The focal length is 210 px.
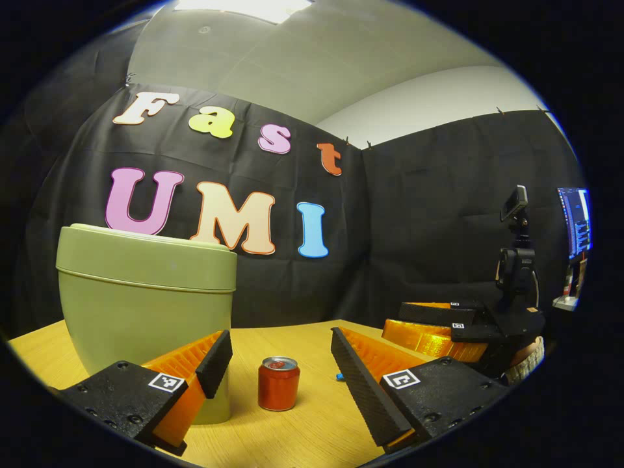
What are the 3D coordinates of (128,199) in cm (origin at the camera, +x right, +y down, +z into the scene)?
(-62.2, -14.2, 49.9)

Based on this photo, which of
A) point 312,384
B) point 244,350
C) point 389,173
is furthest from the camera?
point 389,173

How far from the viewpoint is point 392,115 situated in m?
1.211

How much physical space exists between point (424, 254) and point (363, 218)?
43.2cm

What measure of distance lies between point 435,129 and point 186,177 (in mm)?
1357

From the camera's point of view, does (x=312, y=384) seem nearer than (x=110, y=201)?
Yes

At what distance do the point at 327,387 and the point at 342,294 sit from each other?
71.9 centimetres

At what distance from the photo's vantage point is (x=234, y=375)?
0.298 meters

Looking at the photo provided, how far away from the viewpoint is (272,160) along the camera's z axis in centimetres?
92.0

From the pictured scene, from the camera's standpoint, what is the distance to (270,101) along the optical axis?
1828mm

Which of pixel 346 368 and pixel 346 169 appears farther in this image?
pixel 346 169

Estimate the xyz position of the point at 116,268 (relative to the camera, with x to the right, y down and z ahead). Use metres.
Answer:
(-0.136, 0.028, 0.096)

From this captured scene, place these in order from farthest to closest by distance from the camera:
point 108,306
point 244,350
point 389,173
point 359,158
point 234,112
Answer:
point 359,158 > point 389,173 > point 234,112 > point 244,350 > point 108,306

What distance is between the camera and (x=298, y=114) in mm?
2101

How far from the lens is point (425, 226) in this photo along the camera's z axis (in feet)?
3.020

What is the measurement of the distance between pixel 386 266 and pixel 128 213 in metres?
1.153

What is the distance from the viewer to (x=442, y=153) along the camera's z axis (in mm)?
908

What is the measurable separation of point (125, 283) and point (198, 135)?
0.881 metres

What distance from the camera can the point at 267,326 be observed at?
0.739m

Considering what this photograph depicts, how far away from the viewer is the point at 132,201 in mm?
508

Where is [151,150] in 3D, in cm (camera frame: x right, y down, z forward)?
(-60.4, -38.3, 56.8)

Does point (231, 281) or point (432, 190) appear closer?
point (231, 281)

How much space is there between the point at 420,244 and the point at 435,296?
290 mm
